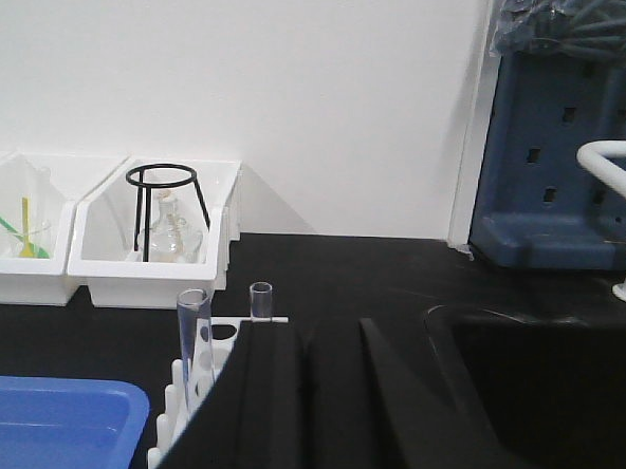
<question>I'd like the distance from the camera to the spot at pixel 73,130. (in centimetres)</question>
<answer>~72.0cm</answer>
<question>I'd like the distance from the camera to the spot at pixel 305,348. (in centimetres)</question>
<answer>~10.2cm</answer>
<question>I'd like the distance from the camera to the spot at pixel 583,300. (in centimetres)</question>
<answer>~65.2cm</answer>
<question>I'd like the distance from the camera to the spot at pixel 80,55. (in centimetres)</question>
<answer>~67.7cm</answer>
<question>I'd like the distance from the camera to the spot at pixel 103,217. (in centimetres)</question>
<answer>~60.9cm</answer>
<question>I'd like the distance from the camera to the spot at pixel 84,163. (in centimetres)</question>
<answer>~72.8cm</answer>
